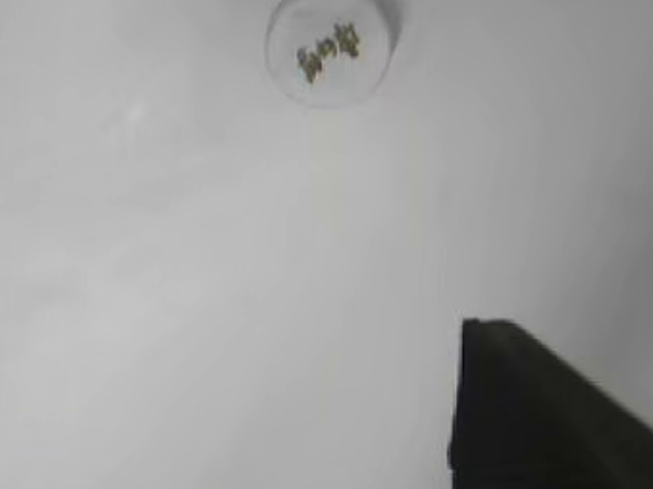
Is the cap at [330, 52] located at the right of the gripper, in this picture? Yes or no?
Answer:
Yes
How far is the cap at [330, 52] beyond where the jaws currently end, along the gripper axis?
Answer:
0.108 meters
